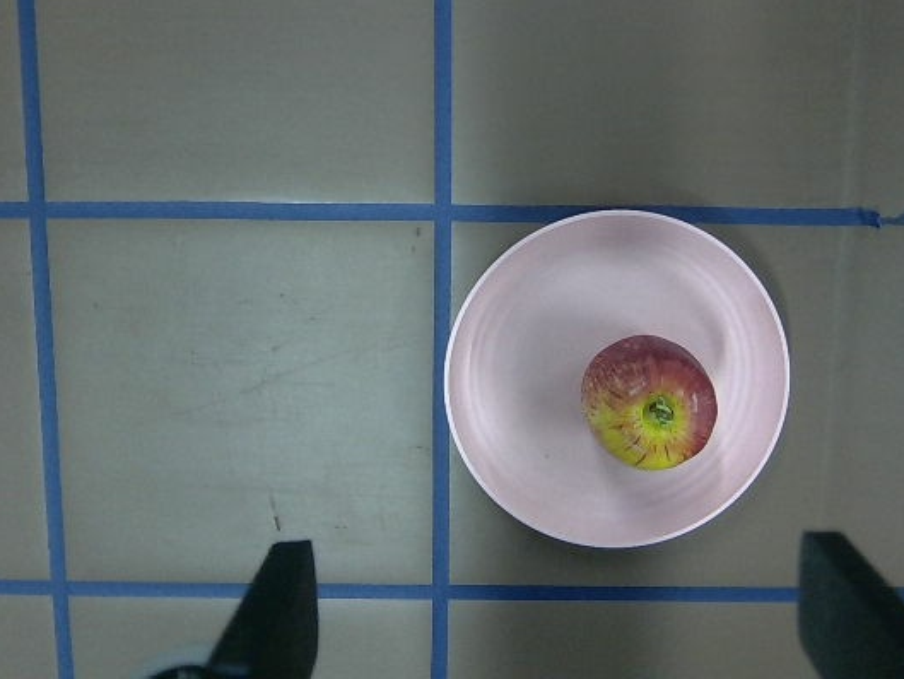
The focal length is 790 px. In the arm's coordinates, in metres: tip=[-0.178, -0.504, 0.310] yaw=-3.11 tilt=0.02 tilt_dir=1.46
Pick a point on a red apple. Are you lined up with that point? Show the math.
Red apple: at (646, 392)
Where the gripper would land: (512, 302)
Error right in the picture: about 0.068 m
Error up in the picture: about -0.037 m
Picture right, in the arm's axes = (cos(yaw), sin(yaw)) = (cos(-3.11), sin(-3.11)) = (-1.000, -0.032)
Picture up, in the arm's axes = (-sin(yaw), cos(yaw)) = (0.032, -1.000)
Move = error right * picture right + error up * picture up = 0.068 * (-1.000, -0.032) + (-0.037) * (0.032, -1.000) = (-0.069, 0.035) m
Goal = tip + move = (-0.178, -0.504) + (-0.069, 0.035) = (-0.247, -0.469) m
Distance to move = sqrt((-0.069)^2 + 0.035^2) = 0.077 m
Lined up (within 0.02 m)? 0.077 >= 0.02, so no
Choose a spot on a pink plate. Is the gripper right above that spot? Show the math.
Pink plate: at (597, 277)
Where the gripper would land: (512, 302)
Error right in the picture: about 0.050 m
Error up in the picture: about 0.014 m
Picture right, in the arm's axes = (cos(yaw), sin(yaw)) = (cos(-3.11), sin(-3.11)) = (-1.000, -0.032)
Picture up, in the arm's axes = (-sin(yaw), cos(yaw)) = (0.032, -1.000)
Move = error right * picture right + error up * picture up = 0.050 * (-1.000, -0.032) + 0.014 * (0.032, -1.000) = (-0.050, -0.016) m
Goal = tip + move = (-0.178, -0.504) + (-0.050, -0.016) = (-0.228, -0.520) m
Distance to move = sqrt((-0.050)^2 + (-0.016)^2) = 0.052 m
Lined up (within 0.02 m)? 0.052 >= 0.02, so no
